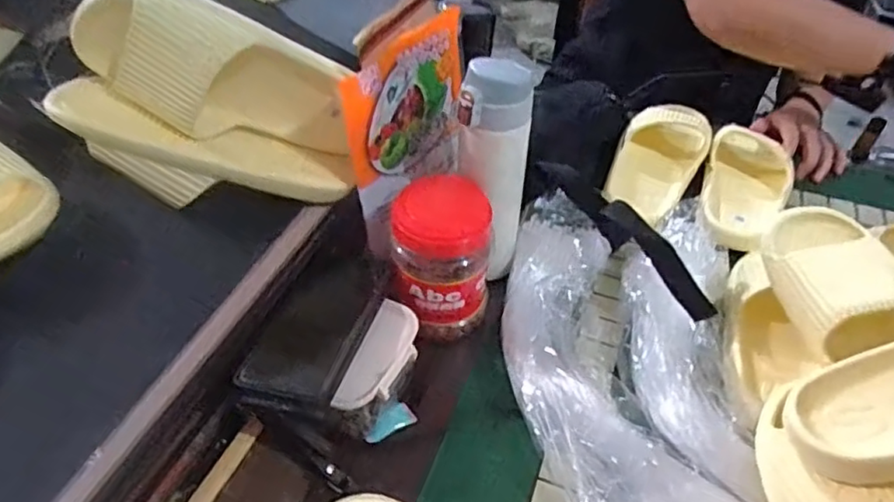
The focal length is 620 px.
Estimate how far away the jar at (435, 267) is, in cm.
56.2
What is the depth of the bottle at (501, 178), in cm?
57.8
